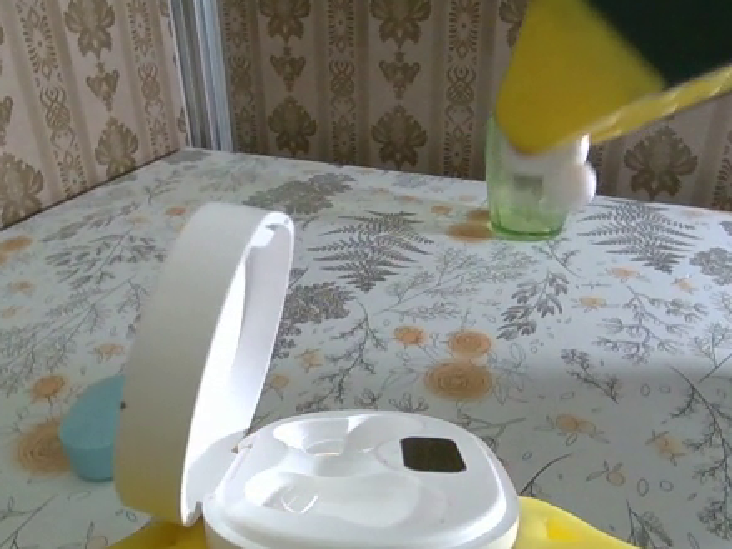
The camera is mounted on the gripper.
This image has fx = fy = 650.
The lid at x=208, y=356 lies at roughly 0.064 meters from the camera.
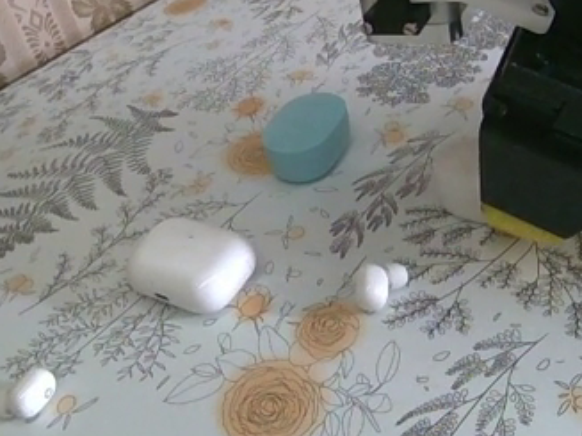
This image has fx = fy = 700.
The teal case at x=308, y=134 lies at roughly 0.373 meters from the camera.
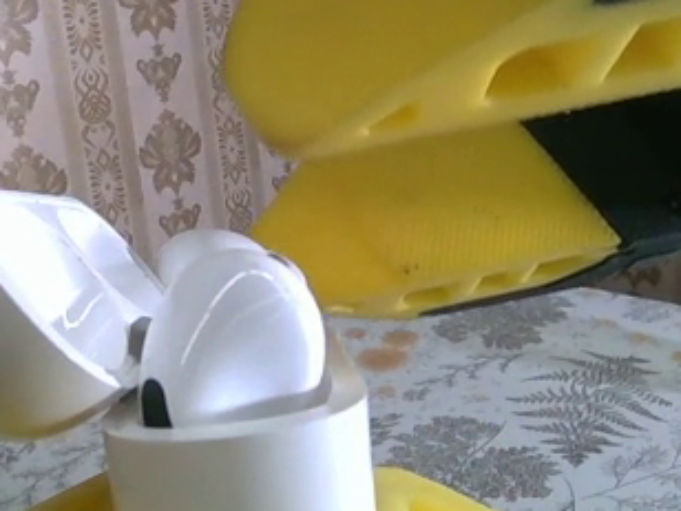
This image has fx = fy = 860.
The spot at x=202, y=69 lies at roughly 0.750 meters from the camera.
